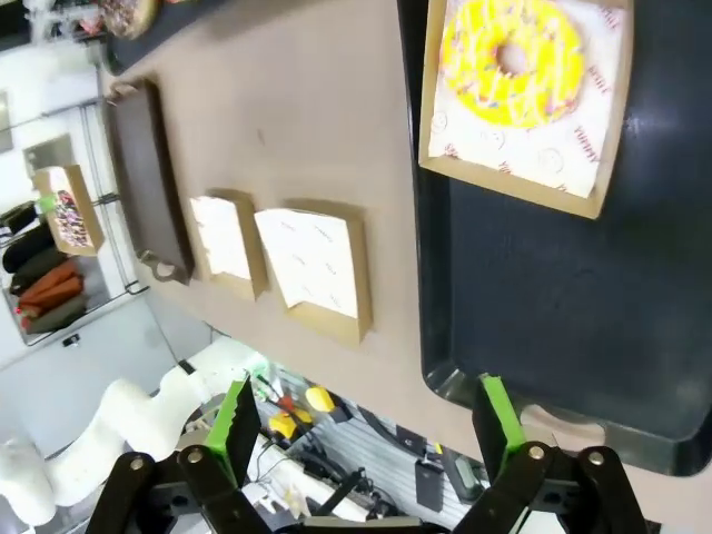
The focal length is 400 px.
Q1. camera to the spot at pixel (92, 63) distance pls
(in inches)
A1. 112.6 in

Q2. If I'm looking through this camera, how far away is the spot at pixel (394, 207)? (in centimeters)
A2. 36.3 cm

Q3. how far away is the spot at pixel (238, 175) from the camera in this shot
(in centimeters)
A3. 50.2 cm

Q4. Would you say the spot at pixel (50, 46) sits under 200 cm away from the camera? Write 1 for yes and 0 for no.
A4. 0

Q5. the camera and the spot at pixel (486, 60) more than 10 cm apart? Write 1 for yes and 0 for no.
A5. 1

